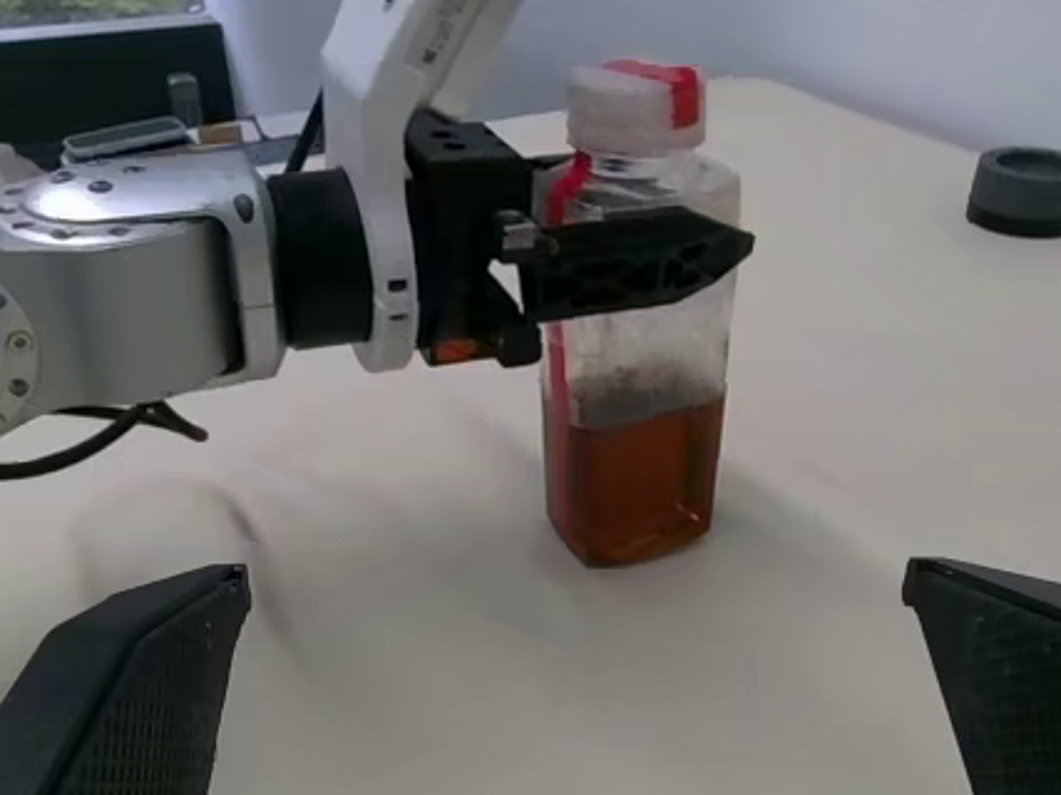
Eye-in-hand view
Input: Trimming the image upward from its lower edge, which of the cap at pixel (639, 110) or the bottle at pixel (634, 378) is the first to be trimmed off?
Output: the bottle
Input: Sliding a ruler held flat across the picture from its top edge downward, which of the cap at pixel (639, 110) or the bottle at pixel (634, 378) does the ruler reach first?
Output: the cap
